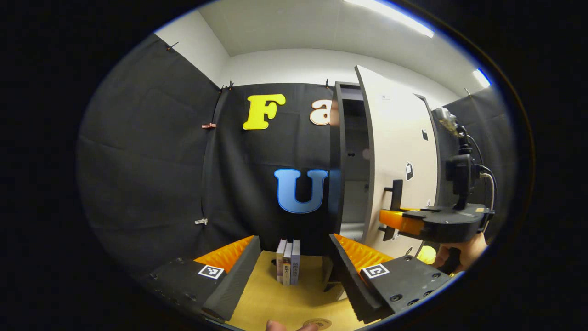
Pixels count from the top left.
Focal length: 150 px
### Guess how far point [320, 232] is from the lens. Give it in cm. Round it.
82 cm.

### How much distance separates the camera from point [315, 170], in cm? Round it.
86 cm.

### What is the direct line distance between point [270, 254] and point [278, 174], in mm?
613 mm.

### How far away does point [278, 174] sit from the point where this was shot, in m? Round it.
0.88 m.

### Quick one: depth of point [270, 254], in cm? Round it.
81 cm.

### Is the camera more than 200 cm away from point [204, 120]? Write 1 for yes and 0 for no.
0

